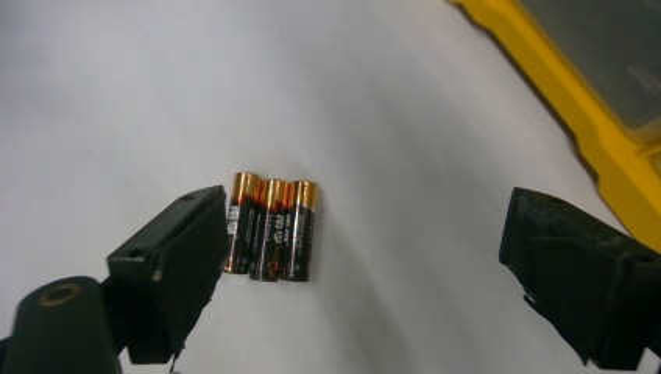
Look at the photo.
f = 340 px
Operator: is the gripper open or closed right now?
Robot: it's open, with a wide gap between the two black fingers.
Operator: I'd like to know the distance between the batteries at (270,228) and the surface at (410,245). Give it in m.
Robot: 0.074 m
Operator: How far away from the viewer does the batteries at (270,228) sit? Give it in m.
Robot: 0.163 m
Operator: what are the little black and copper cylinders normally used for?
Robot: they're batteries, used to power small electronic devices.
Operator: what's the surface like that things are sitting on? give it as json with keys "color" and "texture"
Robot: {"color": "white", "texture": "smooth"}
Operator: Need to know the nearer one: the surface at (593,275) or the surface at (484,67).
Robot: The surface at (593,275)
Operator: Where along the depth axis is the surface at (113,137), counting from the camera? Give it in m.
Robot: 0.182 m
